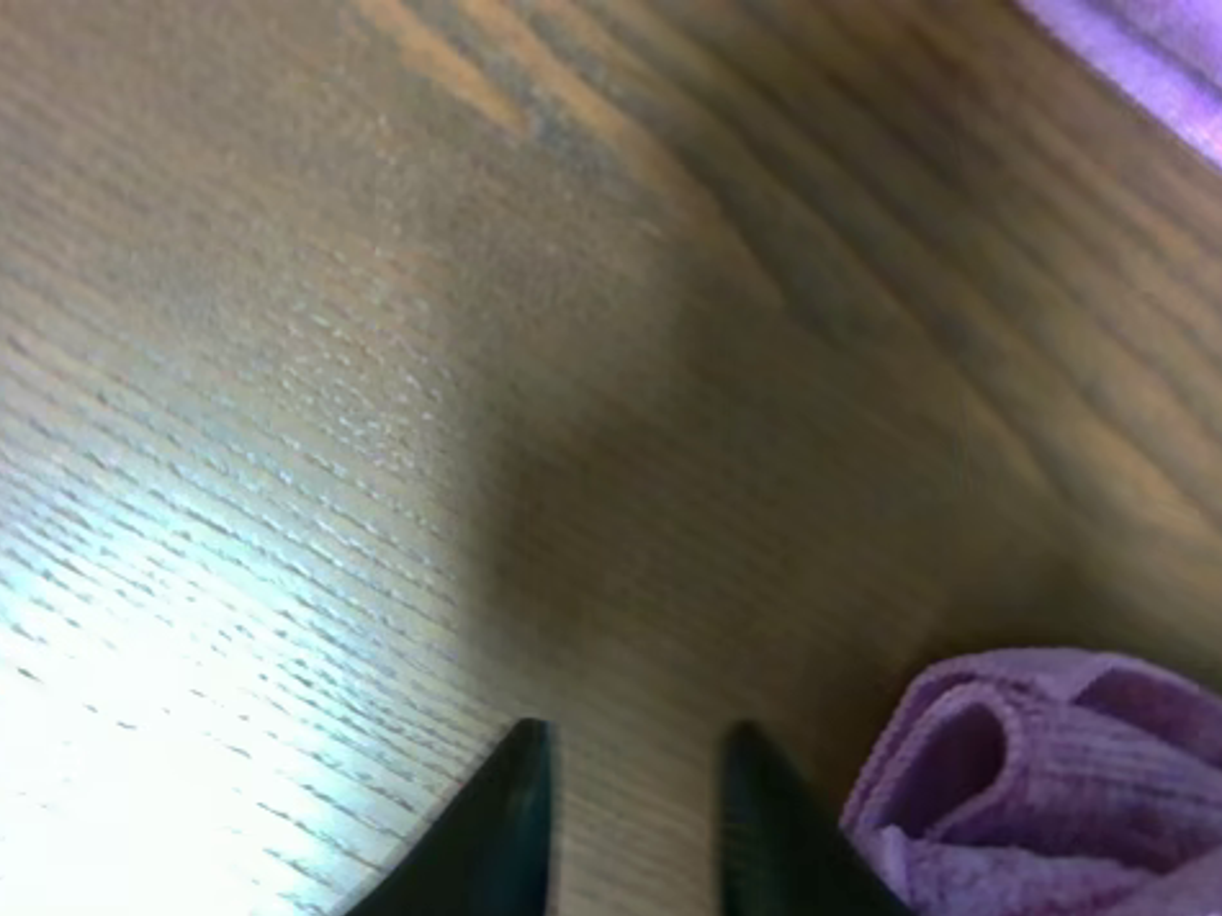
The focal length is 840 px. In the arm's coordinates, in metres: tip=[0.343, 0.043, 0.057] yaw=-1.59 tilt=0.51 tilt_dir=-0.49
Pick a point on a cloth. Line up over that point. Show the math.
Cloth: pixel (1076, 796)
Where the gripper would land: (537, 638)
Error right in the picture ≈ 0.095 m
Error up in the picture ≈ -0.027 m
Picture right, in the arm's axes = (cos(yaw), sin(yaw)) = (cos(-1.59), sin(-1.59)) = (-0.019, -1.000)
Picture up, in the arm's axes = (-sin(yaw), cos(yaw)) = (1.000, -0.019)
Move = error right × picture right + error up × picture up = 0.095 × (-0.019, -1.000) + (-0.027) × (1.000, -0.019) = (-0.029, -0.094) m
New position = tip + move = (0.343, 0.043) + (-0.029, -0.094) = (0.314, -0.051) m
Length of the move = √((-0.029)² + (-0.094)²) = 0.098 m
Lined up before the move (within 0.02 m)? 0.098 ≥ 0.02, so no
